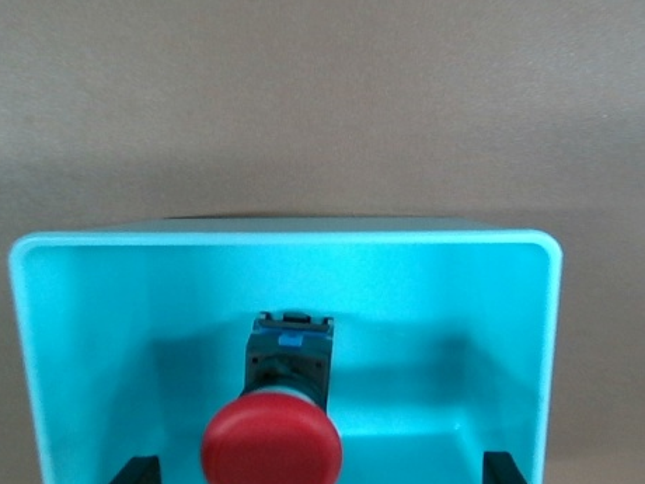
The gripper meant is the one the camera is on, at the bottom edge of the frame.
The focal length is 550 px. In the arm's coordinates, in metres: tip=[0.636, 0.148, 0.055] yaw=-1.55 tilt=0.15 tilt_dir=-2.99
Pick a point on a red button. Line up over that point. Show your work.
Red button: at (271, 449)
Spot straight below the gripper: (325, 466)
Offset right in the image: about -0.014 m
Offset up in the image: about 0.013 m
Image right, in the arm's axes = (cos(yaw), sin(yaw)) = (cos(-1.55), sin(-1.55)) = (0.021, -1.000)
Image up, in the arm's axes = (-sin(yaw), cos(yaw)) = (1.000, 0.021)
Move = offset right * image right + offset up * image up = -0.014 * (0.021, -1.000) + 0.013 * (1.000, 0.021) = (0.013, 0.014) m
Goal = tip + move = (0.636, 0.148) + (0.013, 0.014) = (0.649, 0.162) m
Distance to move = sqrt(0.013^2 + 0.014^2) = 0.019 m
Lined up before moving (within 0.02 m)? 0.019 < 0.02, so yes
